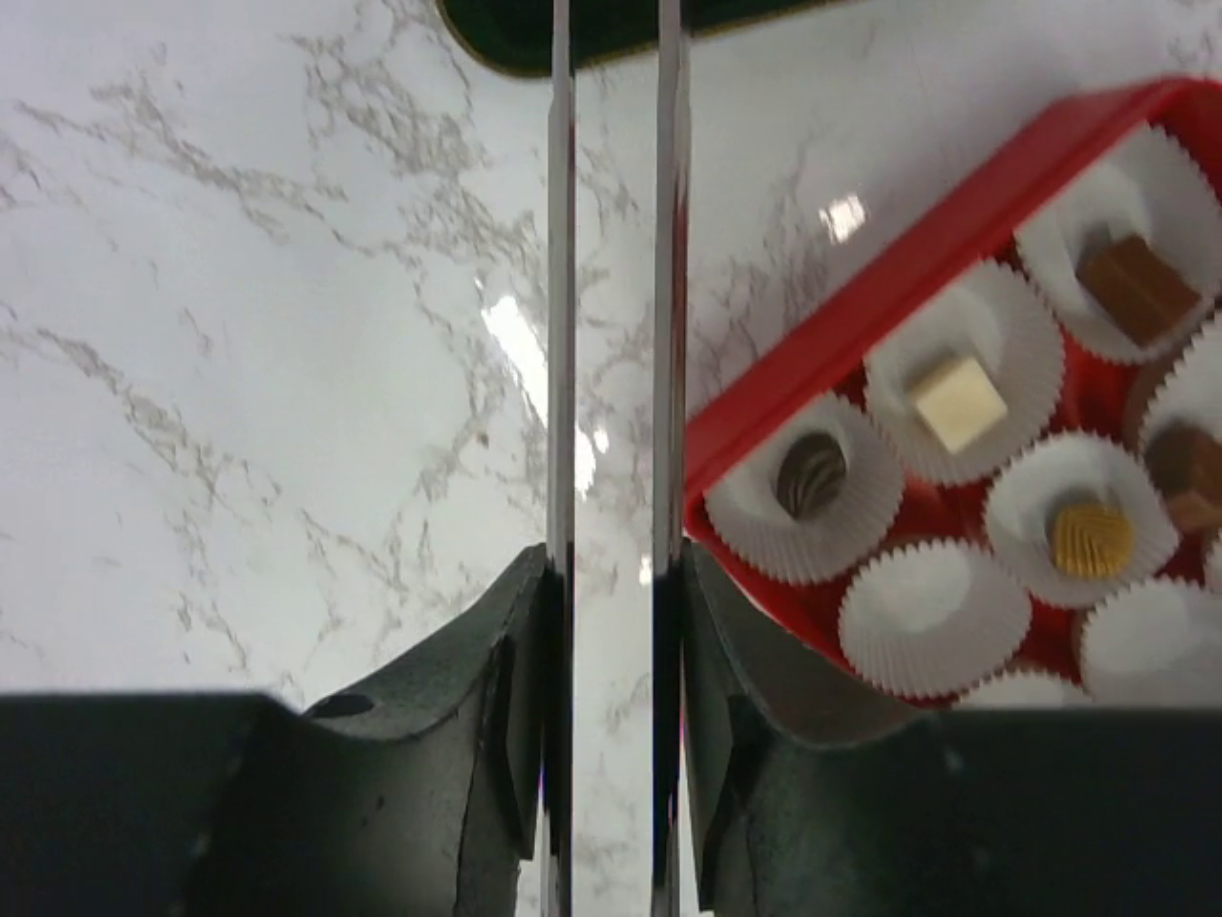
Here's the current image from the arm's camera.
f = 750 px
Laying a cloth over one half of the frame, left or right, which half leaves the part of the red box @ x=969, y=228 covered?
right

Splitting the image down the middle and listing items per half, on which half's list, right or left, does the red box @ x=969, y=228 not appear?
left

